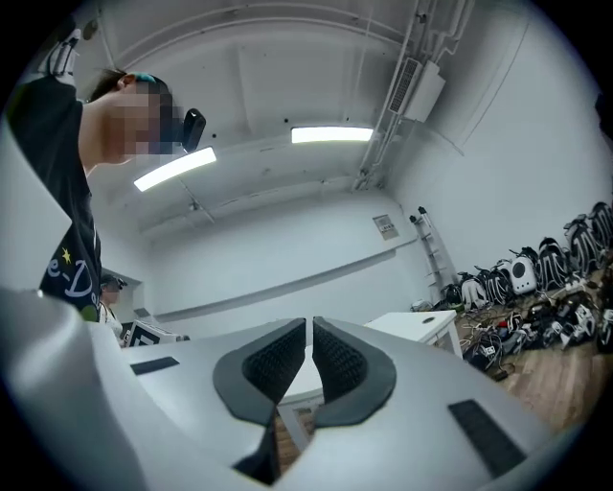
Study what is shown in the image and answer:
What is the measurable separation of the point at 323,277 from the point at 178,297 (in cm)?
254.5

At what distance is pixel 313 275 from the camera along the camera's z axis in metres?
2.279

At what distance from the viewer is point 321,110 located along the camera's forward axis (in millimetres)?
1725

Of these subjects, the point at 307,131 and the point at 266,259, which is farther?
the point at 266,259

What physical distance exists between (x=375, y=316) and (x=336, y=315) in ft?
2.252

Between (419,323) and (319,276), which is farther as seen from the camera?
(319,276)

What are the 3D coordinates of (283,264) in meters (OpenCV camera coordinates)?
(-0.367, 0.316, 2.306)

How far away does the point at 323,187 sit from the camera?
265.7 cm

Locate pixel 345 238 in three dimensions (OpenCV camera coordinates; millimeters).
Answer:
(698, -114, 2562)

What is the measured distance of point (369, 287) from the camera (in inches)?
91.53

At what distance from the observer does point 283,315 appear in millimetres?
2074

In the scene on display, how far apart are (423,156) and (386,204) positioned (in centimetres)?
127.8

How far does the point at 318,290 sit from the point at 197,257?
2.206m

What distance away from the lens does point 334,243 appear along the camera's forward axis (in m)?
2.511

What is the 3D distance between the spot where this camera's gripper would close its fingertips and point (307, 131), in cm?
197.6

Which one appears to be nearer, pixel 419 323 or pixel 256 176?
pixel 419 323

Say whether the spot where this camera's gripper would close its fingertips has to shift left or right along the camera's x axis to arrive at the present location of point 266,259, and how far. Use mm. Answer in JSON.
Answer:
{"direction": "left", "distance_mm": 649}

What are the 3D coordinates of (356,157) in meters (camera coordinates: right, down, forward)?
(1.008, -1.749, 2.574)

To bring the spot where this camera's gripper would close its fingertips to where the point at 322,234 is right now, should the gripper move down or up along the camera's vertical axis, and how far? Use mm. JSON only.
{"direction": "up", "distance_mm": 235}

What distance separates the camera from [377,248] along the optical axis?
2521mm

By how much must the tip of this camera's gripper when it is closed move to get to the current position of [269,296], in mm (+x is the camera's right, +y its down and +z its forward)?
(-579, 771, 2068)

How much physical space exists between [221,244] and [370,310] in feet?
9.221

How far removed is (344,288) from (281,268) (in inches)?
42.94

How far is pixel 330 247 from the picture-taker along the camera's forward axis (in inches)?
97.19

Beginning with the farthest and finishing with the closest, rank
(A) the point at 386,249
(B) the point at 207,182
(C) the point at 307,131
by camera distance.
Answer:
(A) the point at 386,249, (B) the point at 207,182, (C) the point at 307,131

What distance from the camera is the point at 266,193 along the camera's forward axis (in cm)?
244.2

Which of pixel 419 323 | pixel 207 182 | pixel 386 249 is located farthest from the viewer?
pixel 386 249
